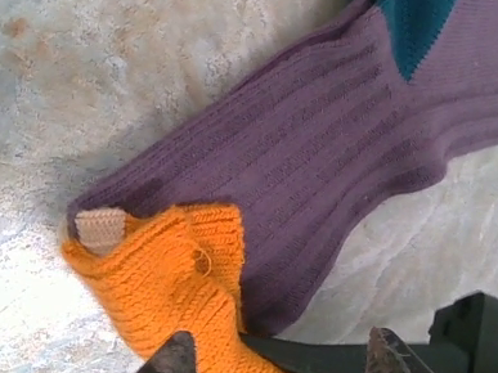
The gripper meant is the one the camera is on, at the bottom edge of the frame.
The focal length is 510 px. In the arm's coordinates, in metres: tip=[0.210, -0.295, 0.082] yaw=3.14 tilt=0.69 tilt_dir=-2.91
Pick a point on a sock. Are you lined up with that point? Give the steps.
Sock: pixel (162, 283)
Where the gripper would land if lowered vertically: (162, 261)
Offset right in the image ≈ -0.001 m
Offset up in the image ≈ -0.006 m
Image right, in the arm's axes = (cos(yaw), sin(yaw)) = (cos(3.14), sin(3.14)) = (-1.000, 0.002)
Image up, in the arm's axes = (-sin(yaw), cos(yaw)) = (-0.002, -1.000)
Move = offset right · image right + offset up · image up = -0.001 · (-1.000, 0.002) + (-0.006) · (-0.002, -1.000) = (0.001, 0.006) m
New position = tip + move = (0.210, -0.295) + (0.001, 0.006) = (0.211, -0.289) m
Distance to move = √(0.001² + 0.006²) = 0.006 m
Lined up (within 0.02 m)? 0.006 < 0.02, so yes
